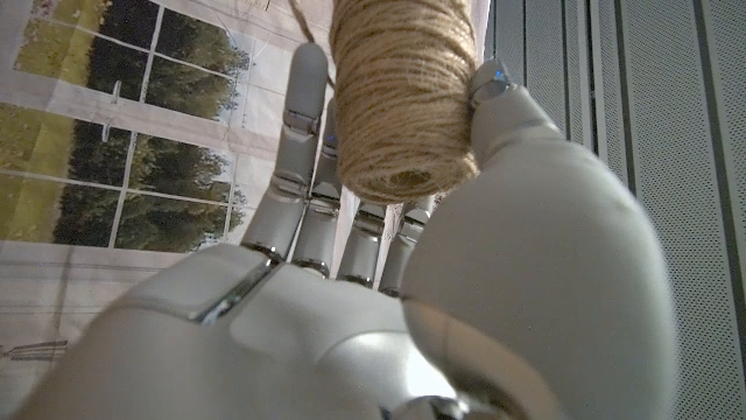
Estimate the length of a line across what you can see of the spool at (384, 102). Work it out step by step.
Physical span ≈ 5.2 cm
Edges: (336, 102), (472, 102)
Span in the image = 472 - 336 = 136 px
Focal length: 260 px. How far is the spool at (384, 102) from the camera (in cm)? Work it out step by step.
Distance = focal length · physical span / span in the image = 260 · 5.2 / 136 = 9.9 cm
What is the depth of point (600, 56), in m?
1.060
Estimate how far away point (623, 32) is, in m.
1.009
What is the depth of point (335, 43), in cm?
10.6
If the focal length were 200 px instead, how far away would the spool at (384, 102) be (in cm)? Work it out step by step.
Distance = focal length · physical span / span in the image = 200 · 5.2 / 136 = 7.6 cm
